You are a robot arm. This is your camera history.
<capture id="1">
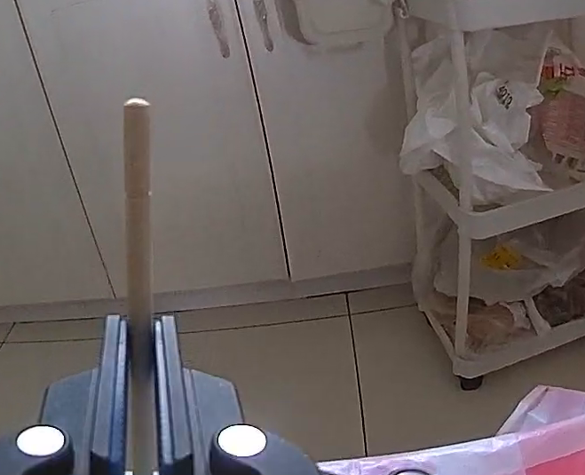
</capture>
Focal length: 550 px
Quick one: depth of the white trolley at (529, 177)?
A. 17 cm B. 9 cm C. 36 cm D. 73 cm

D.

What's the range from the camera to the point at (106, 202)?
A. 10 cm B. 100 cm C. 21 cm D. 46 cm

B.

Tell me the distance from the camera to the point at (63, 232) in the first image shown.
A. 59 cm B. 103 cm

B.

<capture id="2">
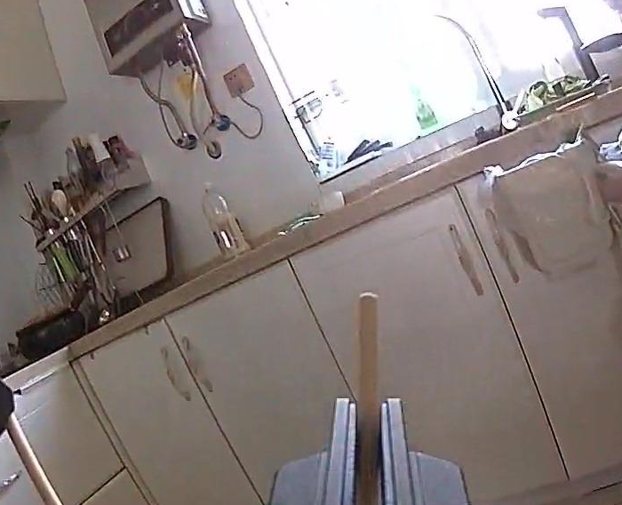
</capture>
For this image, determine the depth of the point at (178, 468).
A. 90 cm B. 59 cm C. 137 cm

C.

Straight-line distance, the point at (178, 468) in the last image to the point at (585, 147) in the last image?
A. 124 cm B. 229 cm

A.

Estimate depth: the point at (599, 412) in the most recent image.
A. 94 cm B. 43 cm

A.

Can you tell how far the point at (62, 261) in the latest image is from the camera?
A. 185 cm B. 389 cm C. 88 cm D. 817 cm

A.

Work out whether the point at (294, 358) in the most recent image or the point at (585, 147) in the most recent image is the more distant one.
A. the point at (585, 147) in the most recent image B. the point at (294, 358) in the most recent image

B.

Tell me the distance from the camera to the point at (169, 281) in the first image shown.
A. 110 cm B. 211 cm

A.

